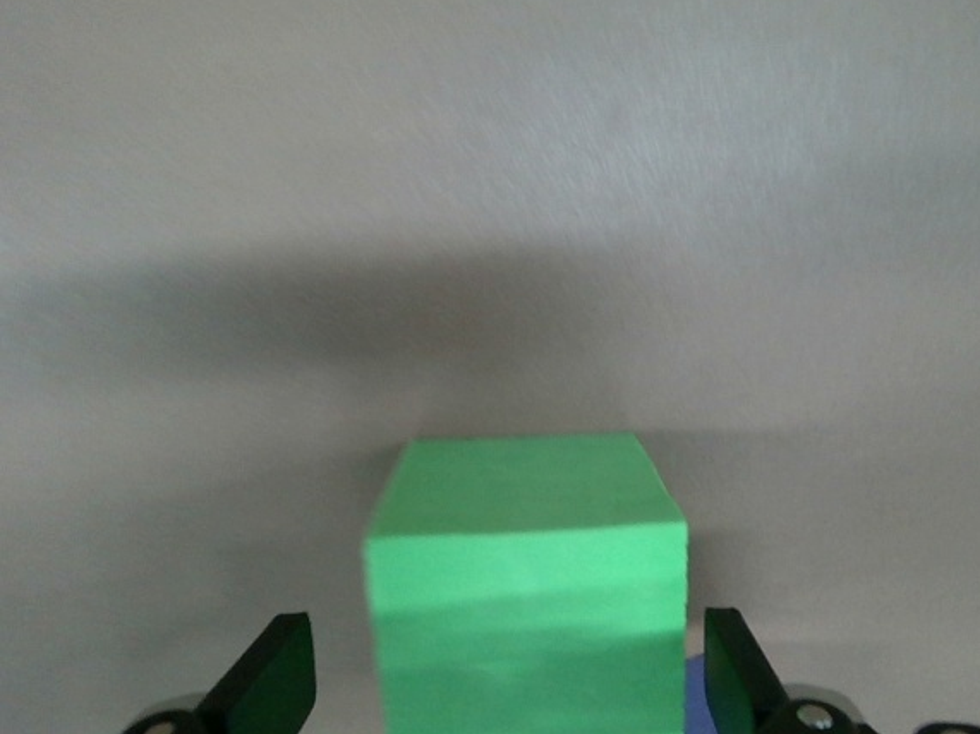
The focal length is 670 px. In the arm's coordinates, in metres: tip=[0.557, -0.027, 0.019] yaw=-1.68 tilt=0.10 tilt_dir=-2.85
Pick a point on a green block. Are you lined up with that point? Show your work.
Green block: pixel (524, 613)
Spot straight below the gripper: (509, 623)
Error right in the image: about 0.004 m
Error up in the image: about 0.027 m
Image right, in the arm's axes = (cos(yaw), sin(yaw)) = (cos(-1.68), sin(-1.68)) = (-0.109, -0.994)
Image up, in the arm's axes = (-sin(yaw), cos(yaw)) = (0.994, -0.109)
Move = error right * image right + error up * image up = 0.004 * (-0.109, -0.994) + 0.027 * (0.994, -0.109) = (0.026, -0.007) m
Target = tip + move = (0.557, -0.027) + (0.026, -0.007) = (0.583, -0.034) m
Distance to move = sqrt(0.026^2 + (-0.007)^2) = 0.027 m
Lined up (within 0.02 m)? 0.027 >= 0.02, so no
